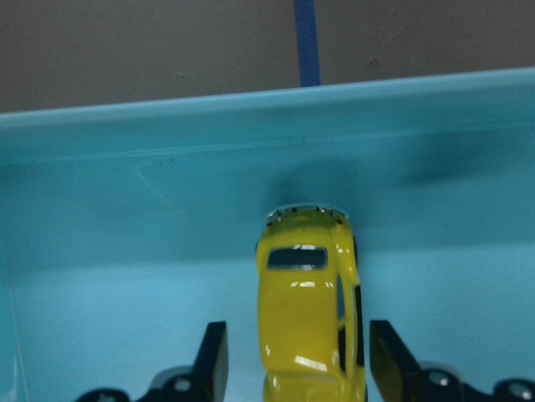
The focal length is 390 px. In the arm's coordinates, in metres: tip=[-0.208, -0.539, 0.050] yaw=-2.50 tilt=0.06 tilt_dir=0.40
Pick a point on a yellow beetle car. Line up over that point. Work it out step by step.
Yellow beetle car: at (311, 339)
Spot straight below the gripper: (298, 343)
Offset right in the image ≈ 0.005 m
Offset up in the image ≈ 0.002 m
Image right, in the arm's axes = (cos(yaw), sin(yaw)) = (cos(-2.50), sin(-2.50)) = (-0.801, -0.598)
Image up, in the arm's axes = (-sin(yaw), cos(yaw)) = (0.598, -0.801)
Move = offset right · image right + offset up · image up = 0.005 · (-0.801, -0.598) + 0.002 · (0.598, -0.801) = (-0.003, -0.005) m
Target = tip + move = (-0.208, -0.539) + (-0.003, -0.005) = (-0.211, -0.544) m
Distance to move = √((-0.003)² + (-0.005)²) = 0.006 m
Lined up before moving (within 0.02 m)? 0.006 < 0.02, so yes
